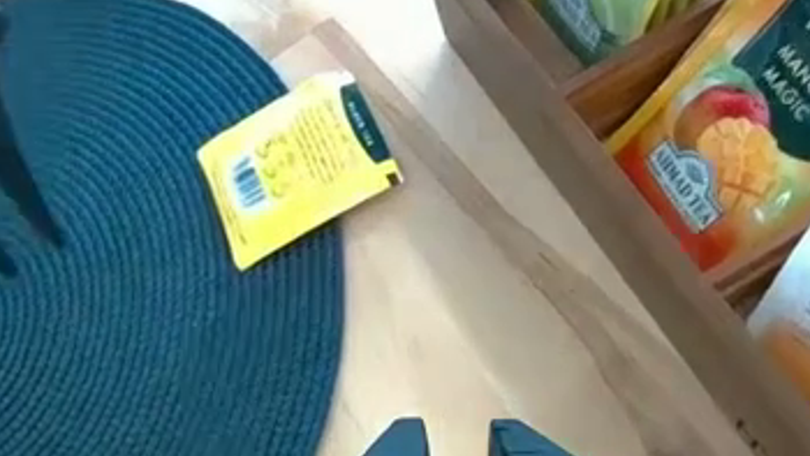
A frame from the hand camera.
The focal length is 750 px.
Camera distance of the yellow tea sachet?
The depth of the yellow tea sachet is 30.6 cm.
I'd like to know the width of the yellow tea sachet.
The yellow tea sachet measures 7.4 cm across.
